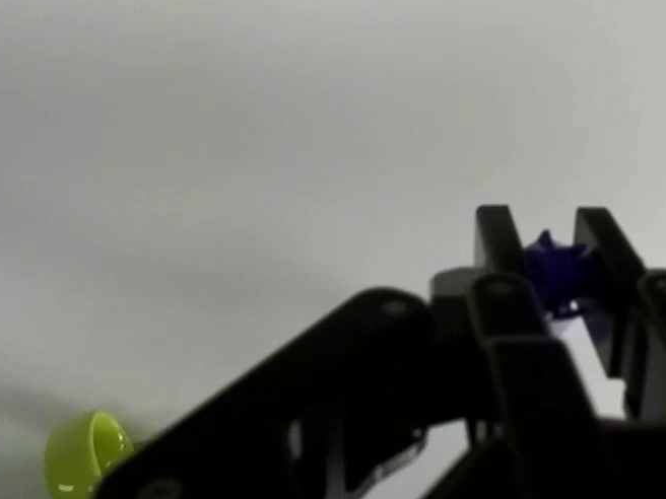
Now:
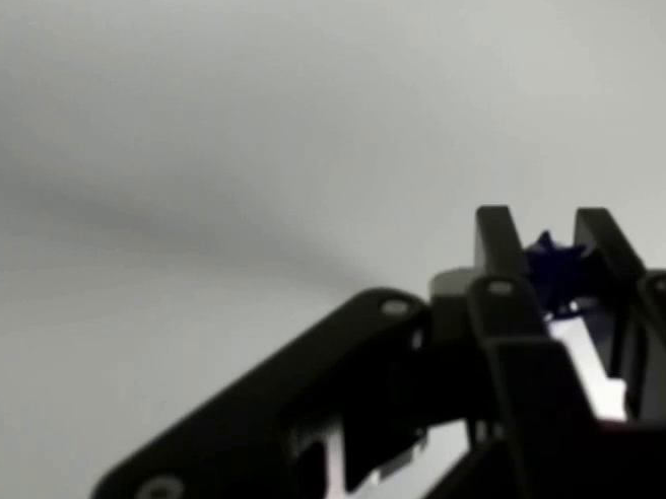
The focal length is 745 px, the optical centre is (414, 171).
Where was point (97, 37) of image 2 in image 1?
[246, 41]
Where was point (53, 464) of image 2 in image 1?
[236, 363]
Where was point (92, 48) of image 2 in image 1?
[243, 49]
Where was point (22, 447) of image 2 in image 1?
[214, 347]
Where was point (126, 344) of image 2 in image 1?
[282, 271]
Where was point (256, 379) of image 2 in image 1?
on the gripper
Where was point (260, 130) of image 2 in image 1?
[369, 103]
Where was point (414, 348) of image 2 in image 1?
on the gripper
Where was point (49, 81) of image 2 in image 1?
[216, 74]
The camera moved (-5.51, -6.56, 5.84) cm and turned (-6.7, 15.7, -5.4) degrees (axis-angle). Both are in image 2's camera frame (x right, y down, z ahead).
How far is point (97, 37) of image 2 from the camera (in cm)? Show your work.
Match in image 1: (246, 41)
Lens distortion: small
With the camera's turn undone = (246, 41) rotated by (6.7, -15.7, 5.4) degrees = (22, -99)
Shift in y = -99 - 37 = -136 px
Pixels from centre = -99 - 171 = -270 px
Depth = (focal length · move down - pixels from centre · move ahead) / shift = (745 · (-6.56) - (-270) · 5.84) / (-136) = (-4887.2 - (-1576.8)) / (-136) = -3310.4 / (-136) = 24.3 cm
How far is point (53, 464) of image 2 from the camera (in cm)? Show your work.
Match in image 1: (236, 363)
Lens distortion: small
With the camera's turn undone = (236, 363) rotated by (6.7, -15.7, 5.4) degrees = (-10, 259)
Shift in y = 259 - 464 = -205 px
Pixels from centre = 259 - 171 = 88 px
Depth = (focal length · move down - pixels from centre · move ahead) / shift = (745 · (-6.56) - 88 · 5.84) / (-205) = (-4887.2 - 513.92) / (-205) = -5401.12 / (-205) = 26.3 cm
